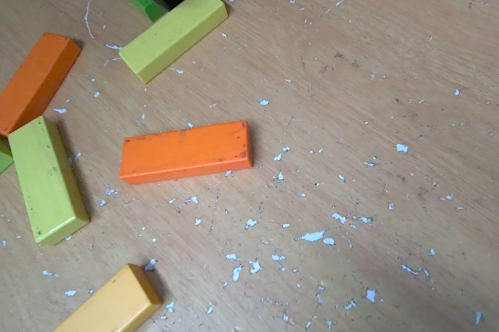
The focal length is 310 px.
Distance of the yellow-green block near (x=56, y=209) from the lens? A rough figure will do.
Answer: I'd say 207 mm.
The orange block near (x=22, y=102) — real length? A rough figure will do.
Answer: It's 88 mm long.
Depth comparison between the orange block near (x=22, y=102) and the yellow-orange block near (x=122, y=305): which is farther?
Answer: The orange block sits farther back.
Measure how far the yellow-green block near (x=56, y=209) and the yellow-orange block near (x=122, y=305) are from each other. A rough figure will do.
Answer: That's roughly 80 mm.
